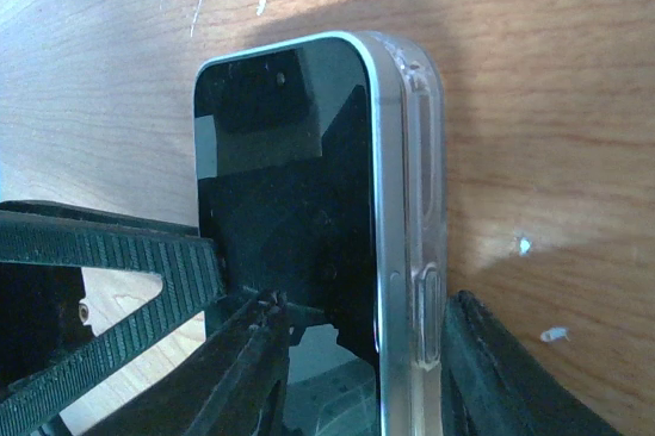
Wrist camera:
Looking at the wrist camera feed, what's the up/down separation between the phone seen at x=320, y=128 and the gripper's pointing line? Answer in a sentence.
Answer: To line the gripper up with the phone seen at x=320, y=128 in its own frame, it must move 34 mm up.
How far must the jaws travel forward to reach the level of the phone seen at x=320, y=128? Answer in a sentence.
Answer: Measured along the approach axis, the fingertips are short of the phone seen at x=320, y=128 by 15 mm.
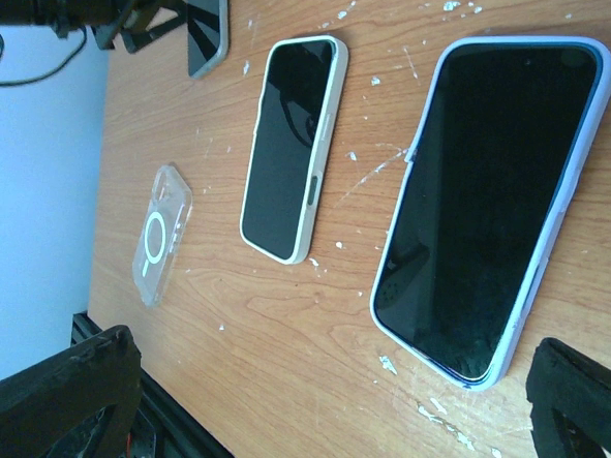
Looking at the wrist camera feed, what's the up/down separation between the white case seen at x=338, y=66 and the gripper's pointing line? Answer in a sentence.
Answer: To line the gripper up with the white case seen at x=338, y=66 in its own frame, it must move 36 mm up.
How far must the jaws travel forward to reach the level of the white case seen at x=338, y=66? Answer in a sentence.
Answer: Measured along the approach axis, the fingertips are short of the white case seen at x=338, y=66 by 194 mm.
